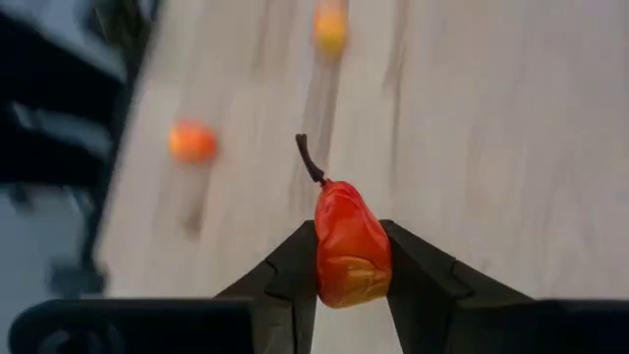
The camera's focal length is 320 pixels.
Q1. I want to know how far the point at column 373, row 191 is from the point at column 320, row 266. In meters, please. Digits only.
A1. 0.136

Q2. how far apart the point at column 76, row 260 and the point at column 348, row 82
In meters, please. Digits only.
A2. 0.261

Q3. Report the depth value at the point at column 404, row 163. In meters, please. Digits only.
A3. 0.218

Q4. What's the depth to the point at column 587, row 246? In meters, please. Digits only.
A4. 0.184

